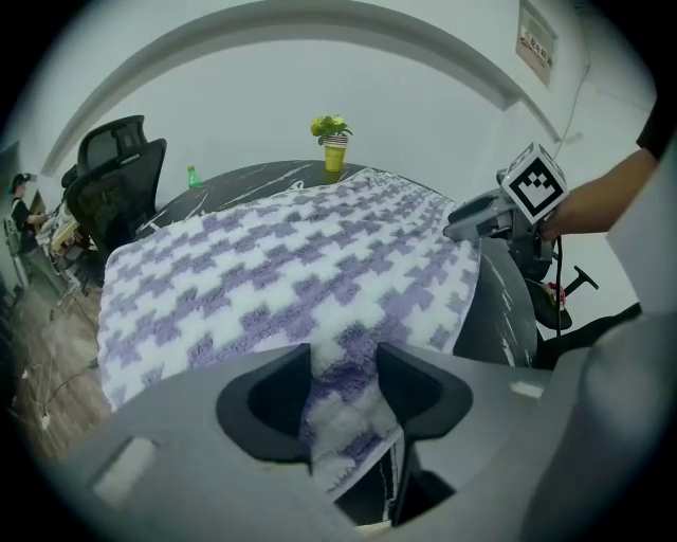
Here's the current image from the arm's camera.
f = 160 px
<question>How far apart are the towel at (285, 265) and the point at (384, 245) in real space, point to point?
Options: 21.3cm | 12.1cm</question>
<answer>12.1cm</answer>
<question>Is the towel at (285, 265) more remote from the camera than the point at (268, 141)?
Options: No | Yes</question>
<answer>No</answer>
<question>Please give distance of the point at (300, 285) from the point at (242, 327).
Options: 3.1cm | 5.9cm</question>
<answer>5.9cm</answer>
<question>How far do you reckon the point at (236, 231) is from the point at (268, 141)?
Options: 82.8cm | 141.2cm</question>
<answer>82.8cm</answer>
